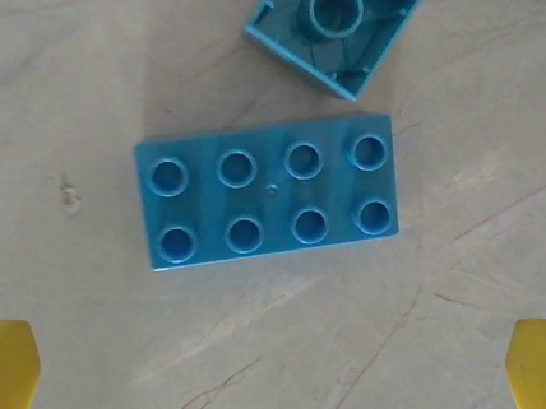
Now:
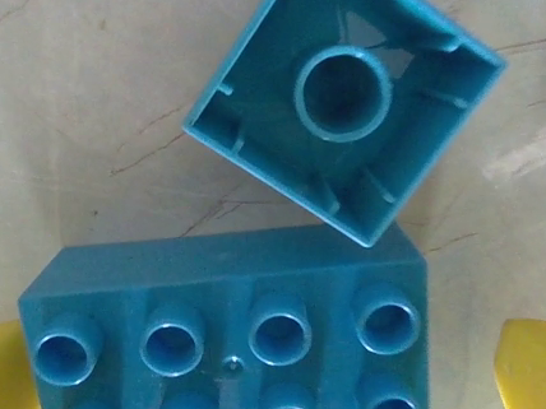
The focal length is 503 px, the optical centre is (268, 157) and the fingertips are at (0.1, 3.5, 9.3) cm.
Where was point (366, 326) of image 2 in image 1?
[356, 154]
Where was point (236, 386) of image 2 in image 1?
[274, 205]
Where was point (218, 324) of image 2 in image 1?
[263, 160]
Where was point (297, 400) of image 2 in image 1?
[315, 206]
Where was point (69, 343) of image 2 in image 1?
[172, 167]
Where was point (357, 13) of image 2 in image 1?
out of view
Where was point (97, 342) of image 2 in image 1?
[187, 170]
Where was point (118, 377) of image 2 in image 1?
[197, 201]
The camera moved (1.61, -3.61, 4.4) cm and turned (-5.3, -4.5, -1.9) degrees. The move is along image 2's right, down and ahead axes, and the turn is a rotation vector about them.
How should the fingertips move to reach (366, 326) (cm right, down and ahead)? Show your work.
Match in image 1: (356, 154)
Lens distortion: small
With the camera's turn undone = (356, 154) rotated by (5.3, 4.5, 1.9) degrees = (399, 110)
Disparity in y = 110 − 326 = -216 px
Pixels from centre = 110 − 157 = -47 px
Depth = (focal length × move down − pixels from centre × move ahead) / disparity = (503 × (-3.61) − (-47) × 4.4) / (-216) = (-1815.83 − (-206.8)) / (-216) = -1609.03 / (-216) = 7.4 cm
Right of the camera = (x − centre x) × depth / focal length = (366 − 268) × 7.4 / 503 = 1.4 cm
Down from the camera = (y − centre y) × depth / focal length = (326 − 157) × 7.4 / 503 = 2.5 cm
From the fingertips = (right, down, depth) − fingertips = (1.4, 2.5, 7.4) − (0.1, 3.5, 9.3) = (1.3, -1.0, -1.9) cm
Between the fingers? maybe
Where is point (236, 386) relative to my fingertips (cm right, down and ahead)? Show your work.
Match in image 1: (274, 205)
Lens distortion: small
With the camera's turn undone = (274, 205) rotated by (5.3, 4.5, 1.9) degrees = (313, 159)
Disparity in y = 159 − 386 = -227 px
Pixels from centre = 159 − 157 = 2 px
Depth = (focal length × move down − pixels from centre × move ahead) / disparity = (503 × (-3.61) − 2 × 4.4) / (-227) = (-1815.83 − 8.8) / (-227) = -1824.63 / (-227) = 8.0 cm
Right of the camera = (x − centre x) × depth / focal length = (236 − 268) × 8.0 / 503 = -0.5 cm
Down from the camera = (y − centre y) × depth / focal length = (386 − 157) × 8.0 / 503 = 3.6 cm
From the fingertips = (right, down, depth) − fingertips = (-0.5, 3.6, 8.0) − (0.1, 3.5, 9.3) = (-0.6, 0.1, -1.3) cm
Between the fingers? yes
